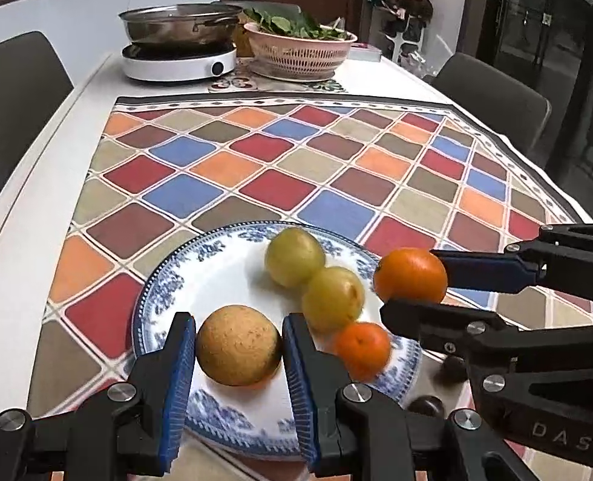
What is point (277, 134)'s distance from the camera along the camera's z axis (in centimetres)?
53.3

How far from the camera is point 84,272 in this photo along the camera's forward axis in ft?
0.956

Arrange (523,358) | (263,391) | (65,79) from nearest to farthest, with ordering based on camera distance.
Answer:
1. (523,358)
2. (263,391)
3. (65,79)

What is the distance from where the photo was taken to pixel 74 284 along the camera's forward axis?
0.279 m

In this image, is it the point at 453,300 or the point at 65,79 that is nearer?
the point at 453,300

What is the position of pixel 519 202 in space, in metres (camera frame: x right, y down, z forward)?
(0.343, -0.054, 0.493)

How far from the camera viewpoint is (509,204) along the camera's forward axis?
47.9 cm

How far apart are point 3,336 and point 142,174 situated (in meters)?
0.255

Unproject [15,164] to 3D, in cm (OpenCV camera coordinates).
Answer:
(-55.3, -15.1, 57.5)

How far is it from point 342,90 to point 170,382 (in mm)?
757

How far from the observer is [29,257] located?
0.291m

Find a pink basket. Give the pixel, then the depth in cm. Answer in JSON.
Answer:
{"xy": [297, 51], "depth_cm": 66.2}

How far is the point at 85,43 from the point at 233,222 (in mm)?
1738

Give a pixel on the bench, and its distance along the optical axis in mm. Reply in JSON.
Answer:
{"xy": [13, 229], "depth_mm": 315}

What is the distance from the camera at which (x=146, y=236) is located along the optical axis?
33.8 cm

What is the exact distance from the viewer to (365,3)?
6.466 ft

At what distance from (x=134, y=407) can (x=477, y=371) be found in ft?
0.333

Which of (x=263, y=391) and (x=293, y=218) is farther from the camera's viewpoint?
(x=293, y=218)

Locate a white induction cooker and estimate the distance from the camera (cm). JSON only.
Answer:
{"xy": [176, 61], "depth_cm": 61.9}

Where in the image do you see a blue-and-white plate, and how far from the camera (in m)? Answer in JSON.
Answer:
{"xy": [158, 301], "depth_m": 0.269}

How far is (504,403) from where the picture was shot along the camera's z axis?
0.087m
